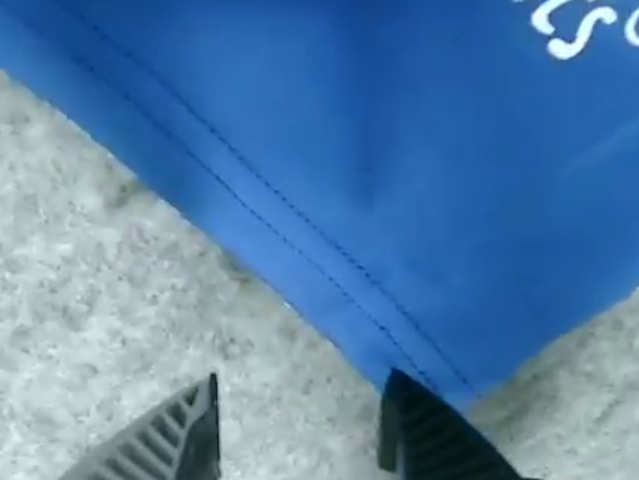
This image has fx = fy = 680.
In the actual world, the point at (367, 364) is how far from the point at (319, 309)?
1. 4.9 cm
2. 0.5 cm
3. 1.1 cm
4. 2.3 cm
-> 4
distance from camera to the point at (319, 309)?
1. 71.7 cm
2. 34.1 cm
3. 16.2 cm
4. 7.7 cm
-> 3
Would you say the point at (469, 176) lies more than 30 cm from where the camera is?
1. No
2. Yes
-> 1
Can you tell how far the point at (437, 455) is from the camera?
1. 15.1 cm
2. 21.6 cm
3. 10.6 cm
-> 3
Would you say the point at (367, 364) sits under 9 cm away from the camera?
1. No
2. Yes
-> 1
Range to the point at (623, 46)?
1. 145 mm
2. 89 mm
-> 1
